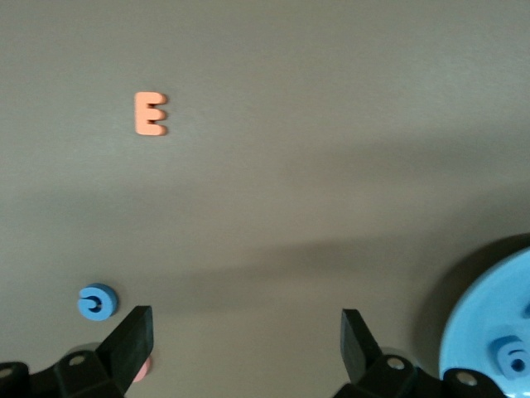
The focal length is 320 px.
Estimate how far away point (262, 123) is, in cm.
24.3
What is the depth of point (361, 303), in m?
0.264
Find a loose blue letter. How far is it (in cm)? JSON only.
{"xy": [98, 301], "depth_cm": 27.8}
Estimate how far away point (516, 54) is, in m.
0.221
